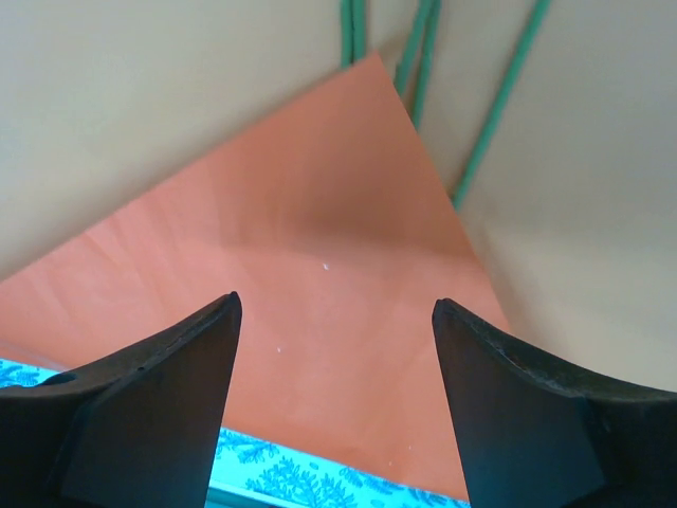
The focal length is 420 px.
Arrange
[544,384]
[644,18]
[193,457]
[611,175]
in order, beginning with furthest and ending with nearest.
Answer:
[611,175]
[644,18]
[193,457]
[544,384]

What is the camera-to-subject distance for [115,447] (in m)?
0.068

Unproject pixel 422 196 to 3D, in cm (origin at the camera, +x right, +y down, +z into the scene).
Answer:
(3.5, -2.4, 17.9)

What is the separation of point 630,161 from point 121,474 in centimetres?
20.4

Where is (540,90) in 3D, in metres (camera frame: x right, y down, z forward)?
(0.081, -0.066, 0.167)

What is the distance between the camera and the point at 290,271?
0.201 meters

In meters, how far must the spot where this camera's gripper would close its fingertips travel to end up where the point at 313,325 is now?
0.069

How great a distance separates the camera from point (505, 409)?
0.085 meters

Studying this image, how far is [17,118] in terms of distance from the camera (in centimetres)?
19.1

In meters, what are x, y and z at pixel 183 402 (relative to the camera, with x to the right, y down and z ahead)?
(-0.037, 0.035, 0.097)

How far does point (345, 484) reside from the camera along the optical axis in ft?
0.826

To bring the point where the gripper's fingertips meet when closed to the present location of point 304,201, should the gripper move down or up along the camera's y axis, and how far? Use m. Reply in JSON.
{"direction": "up", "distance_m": 0.041}

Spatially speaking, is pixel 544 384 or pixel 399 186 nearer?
pixel 544 384

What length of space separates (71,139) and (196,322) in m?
0.137

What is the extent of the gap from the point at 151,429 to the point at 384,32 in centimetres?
15.8

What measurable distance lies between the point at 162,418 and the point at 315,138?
122mm

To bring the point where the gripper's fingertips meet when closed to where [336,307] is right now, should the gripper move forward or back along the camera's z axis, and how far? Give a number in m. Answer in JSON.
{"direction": "forward", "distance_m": 0.061}

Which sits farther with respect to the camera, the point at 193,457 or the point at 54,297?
the point at 54,297

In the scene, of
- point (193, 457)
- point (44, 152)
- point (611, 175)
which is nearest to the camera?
point (193, 457)

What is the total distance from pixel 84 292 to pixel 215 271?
7.3 cm

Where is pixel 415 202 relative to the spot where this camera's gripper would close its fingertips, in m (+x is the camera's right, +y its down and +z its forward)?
(0.034, -0.041, 0.032)

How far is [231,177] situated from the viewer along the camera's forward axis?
0.597 feet

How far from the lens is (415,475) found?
9.52 inches

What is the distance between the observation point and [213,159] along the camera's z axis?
0.180 m

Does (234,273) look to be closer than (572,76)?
No

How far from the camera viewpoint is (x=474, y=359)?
10.3 centimetres
